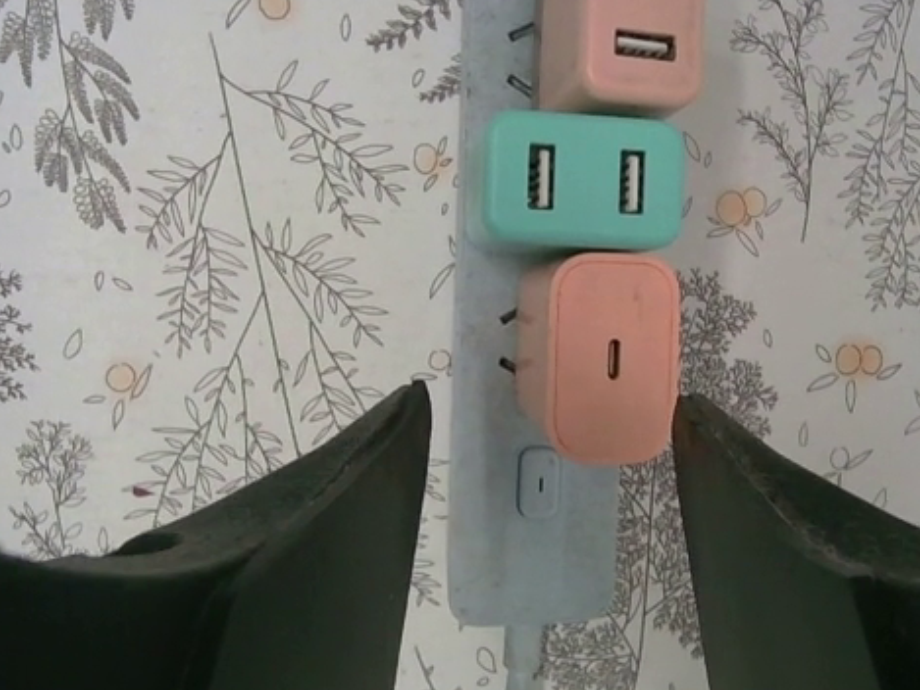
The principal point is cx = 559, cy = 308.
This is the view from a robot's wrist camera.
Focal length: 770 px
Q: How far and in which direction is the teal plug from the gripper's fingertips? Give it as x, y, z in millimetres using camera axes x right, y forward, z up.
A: (2, 0, 44)
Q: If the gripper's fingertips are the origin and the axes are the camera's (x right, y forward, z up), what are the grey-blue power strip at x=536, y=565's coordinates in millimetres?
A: (-4, 48, -47)
